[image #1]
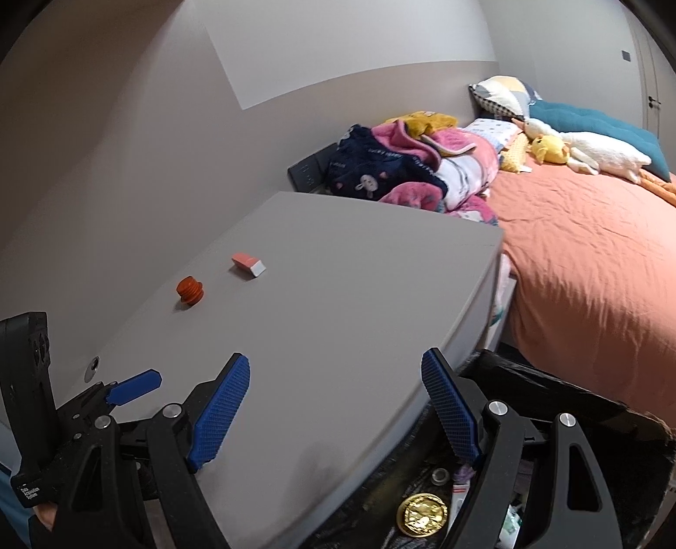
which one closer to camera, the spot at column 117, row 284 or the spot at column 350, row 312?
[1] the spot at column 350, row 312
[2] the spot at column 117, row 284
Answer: [1]
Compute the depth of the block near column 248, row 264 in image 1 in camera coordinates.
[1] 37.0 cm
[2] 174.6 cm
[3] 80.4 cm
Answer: [1]
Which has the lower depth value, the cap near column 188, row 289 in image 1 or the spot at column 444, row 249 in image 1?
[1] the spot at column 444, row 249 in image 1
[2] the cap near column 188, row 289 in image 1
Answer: [1]
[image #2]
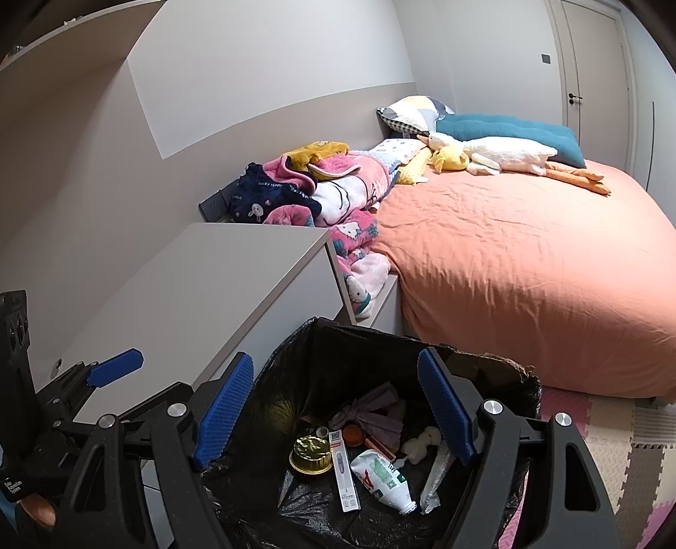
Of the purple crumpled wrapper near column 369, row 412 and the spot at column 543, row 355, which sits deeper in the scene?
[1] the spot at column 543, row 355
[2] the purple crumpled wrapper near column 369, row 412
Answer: [1]
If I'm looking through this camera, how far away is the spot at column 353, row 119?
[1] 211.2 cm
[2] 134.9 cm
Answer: [2]
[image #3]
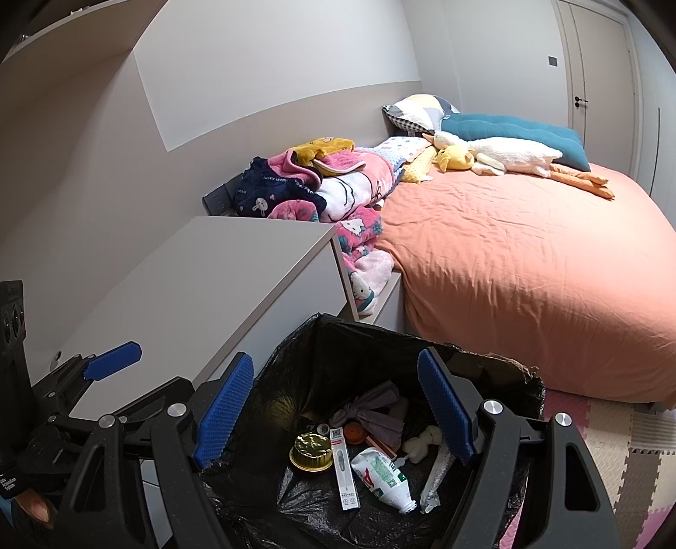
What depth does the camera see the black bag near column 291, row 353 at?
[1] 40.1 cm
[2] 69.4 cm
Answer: [1]
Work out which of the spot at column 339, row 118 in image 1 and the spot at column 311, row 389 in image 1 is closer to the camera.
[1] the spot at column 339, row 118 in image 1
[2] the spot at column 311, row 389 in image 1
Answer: [2]
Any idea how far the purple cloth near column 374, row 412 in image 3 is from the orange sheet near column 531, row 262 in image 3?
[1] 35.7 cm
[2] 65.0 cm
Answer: [2]
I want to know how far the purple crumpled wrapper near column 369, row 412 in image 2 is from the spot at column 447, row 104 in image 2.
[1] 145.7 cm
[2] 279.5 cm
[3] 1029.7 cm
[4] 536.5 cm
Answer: [2]
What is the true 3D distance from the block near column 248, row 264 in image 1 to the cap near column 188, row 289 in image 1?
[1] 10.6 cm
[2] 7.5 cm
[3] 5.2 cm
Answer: [1]
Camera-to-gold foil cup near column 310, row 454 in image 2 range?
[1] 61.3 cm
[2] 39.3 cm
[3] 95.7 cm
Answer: [2]
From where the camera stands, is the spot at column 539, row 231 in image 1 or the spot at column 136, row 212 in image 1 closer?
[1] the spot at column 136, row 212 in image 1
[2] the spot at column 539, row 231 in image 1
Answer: [1]
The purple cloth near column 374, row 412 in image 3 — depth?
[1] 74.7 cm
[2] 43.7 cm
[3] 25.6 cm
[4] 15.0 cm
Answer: [2]
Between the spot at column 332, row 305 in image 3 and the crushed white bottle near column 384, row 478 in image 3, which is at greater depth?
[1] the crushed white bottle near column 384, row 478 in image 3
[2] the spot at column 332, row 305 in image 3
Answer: [2]
